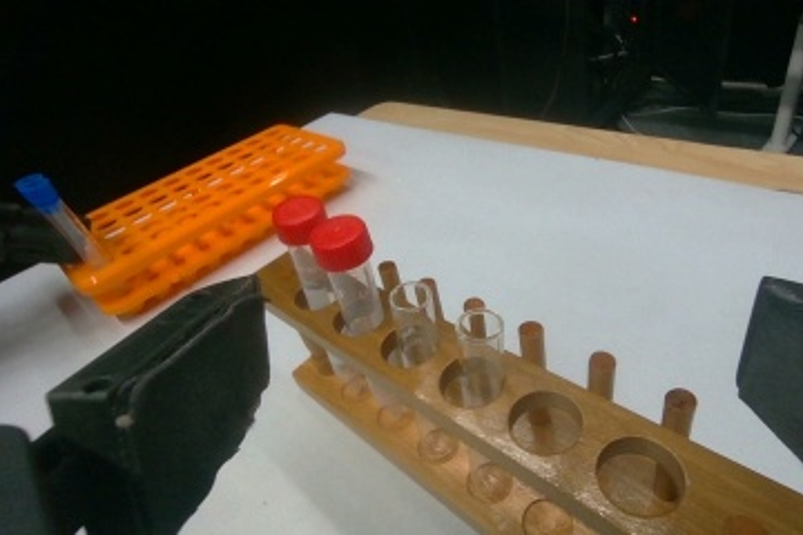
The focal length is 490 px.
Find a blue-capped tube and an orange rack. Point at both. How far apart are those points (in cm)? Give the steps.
Blue-capped tube: at (34, 186), depth ~ 31.1 cm
Orange rack: at (188, 221), depth ~ 38.4 cm
Offset in the image plane ~ 6.2 cm
Depth offset = 38.4 - 31.1 = 7.3 cm
Distance = sqrt(offset in the image plane**2 + depth offset**2) = sqrt(6.2**2 + 7.3**2) = 9.6 cm
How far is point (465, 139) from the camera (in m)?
0.529
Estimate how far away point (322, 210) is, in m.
0.189
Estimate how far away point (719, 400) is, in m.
0.237
